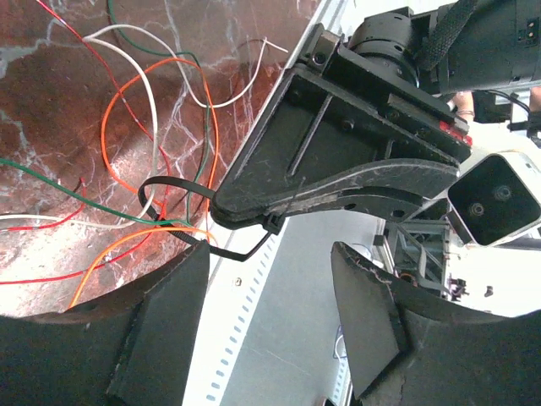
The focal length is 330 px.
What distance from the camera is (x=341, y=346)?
601 mm

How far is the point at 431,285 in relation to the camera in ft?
8.00

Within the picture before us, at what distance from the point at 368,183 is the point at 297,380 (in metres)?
0.40

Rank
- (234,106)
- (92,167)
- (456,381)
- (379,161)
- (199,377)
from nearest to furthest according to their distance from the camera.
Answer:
(456,381), (379,161), (92,167), (199,377), (234,106)

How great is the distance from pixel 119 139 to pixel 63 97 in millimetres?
42

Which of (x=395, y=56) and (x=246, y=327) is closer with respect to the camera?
(x=395, y=56)

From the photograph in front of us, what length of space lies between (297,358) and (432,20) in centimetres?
42.4

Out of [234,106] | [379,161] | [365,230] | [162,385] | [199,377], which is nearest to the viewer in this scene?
[162,385]

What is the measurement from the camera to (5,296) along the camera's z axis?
0.18 meters

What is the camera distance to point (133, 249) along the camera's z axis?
9.61 inches

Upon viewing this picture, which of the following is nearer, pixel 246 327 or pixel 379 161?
pixel 379 161

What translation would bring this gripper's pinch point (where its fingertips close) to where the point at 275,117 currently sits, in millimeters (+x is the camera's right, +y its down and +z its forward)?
(8, -59, 5)

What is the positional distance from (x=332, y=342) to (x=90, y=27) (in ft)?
1.78

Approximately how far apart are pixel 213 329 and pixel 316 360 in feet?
0.86

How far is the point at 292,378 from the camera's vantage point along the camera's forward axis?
0.45 meters

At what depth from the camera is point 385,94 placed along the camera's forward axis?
162mm

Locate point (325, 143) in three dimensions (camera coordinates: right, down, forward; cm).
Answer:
(2.6, -2.9, 15.9)

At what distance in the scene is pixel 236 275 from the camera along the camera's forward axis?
344 mm

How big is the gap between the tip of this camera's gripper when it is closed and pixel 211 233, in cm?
17.3

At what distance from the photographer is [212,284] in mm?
315

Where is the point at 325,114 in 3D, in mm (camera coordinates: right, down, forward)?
(27, -44, 161)

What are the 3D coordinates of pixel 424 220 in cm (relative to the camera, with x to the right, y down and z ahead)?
(129.0, 13.6, 277.4)

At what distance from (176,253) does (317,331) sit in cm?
32.1

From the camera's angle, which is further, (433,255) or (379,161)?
(433,255)

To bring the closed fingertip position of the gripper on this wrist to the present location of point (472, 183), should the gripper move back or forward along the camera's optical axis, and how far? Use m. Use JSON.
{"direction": "forward", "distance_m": 0.039}

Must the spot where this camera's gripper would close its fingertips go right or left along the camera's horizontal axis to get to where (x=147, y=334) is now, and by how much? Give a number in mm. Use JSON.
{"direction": "left", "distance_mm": 22}

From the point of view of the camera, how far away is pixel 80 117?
20.8 centimetres
